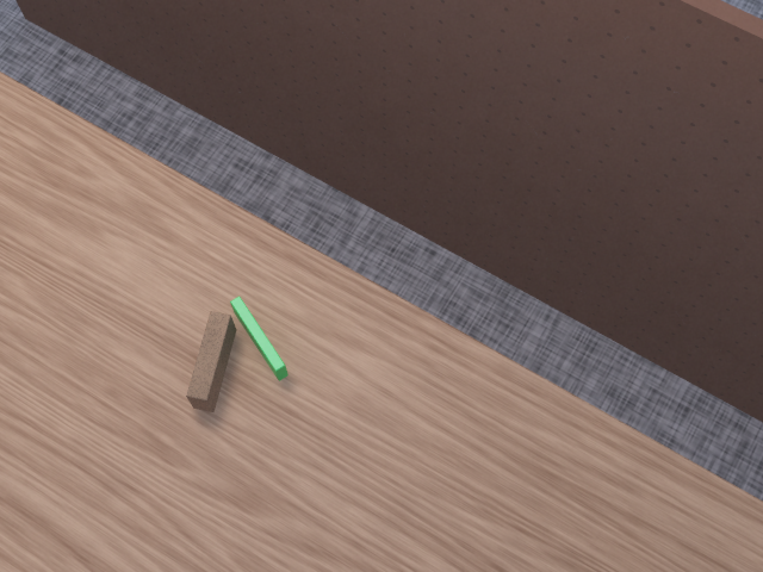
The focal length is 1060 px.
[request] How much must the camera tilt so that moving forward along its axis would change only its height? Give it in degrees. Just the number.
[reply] 22
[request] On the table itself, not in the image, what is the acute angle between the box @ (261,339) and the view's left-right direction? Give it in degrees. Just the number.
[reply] 56
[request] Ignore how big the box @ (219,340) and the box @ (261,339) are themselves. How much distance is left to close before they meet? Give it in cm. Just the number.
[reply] 0.7
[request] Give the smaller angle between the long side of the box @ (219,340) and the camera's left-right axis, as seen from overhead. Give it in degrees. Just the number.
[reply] 78
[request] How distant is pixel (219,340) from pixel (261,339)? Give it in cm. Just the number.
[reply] 4.0
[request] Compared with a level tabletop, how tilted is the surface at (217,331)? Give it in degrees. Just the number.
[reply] 1
